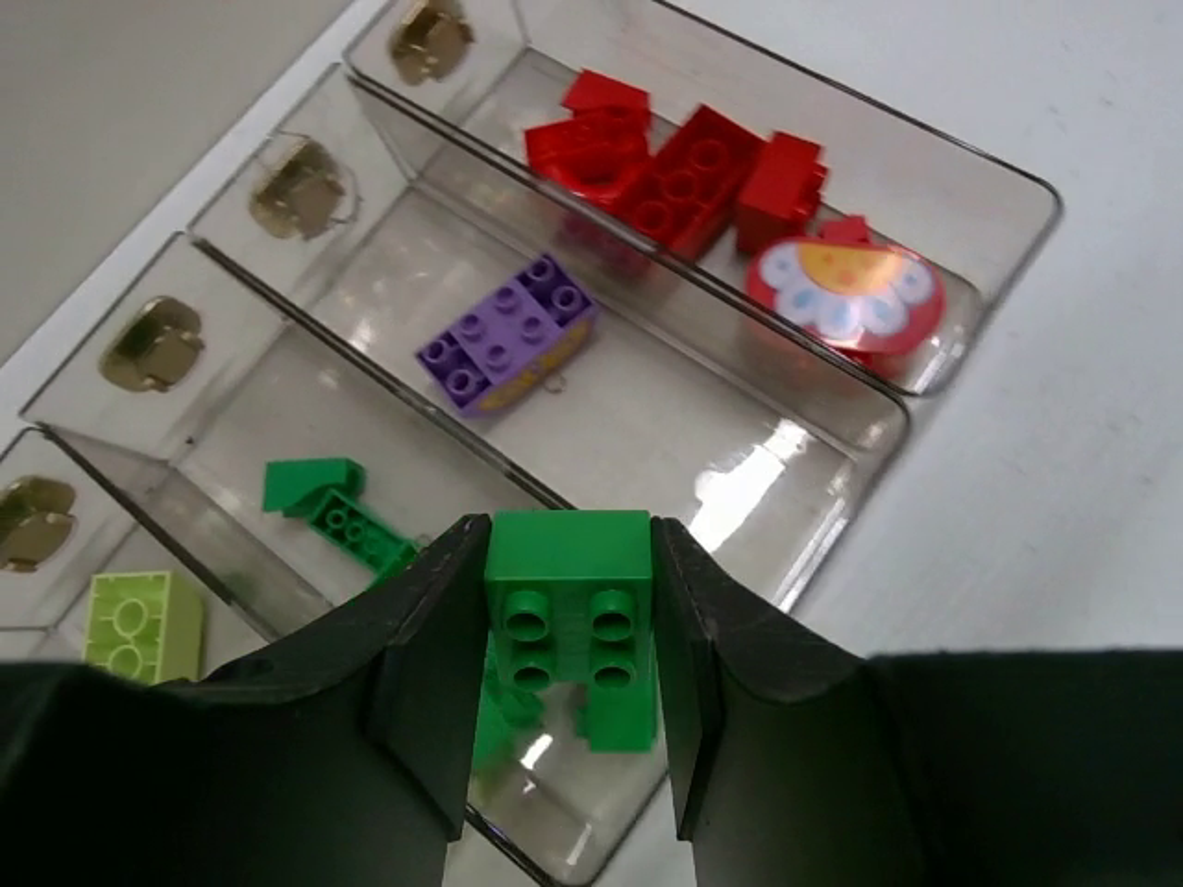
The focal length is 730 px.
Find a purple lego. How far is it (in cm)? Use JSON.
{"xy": [524, 331], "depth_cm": 25.7}
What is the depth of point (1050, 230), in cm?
26.2
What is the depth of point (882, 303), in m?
0.231
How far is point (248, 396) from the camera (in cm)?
29.6
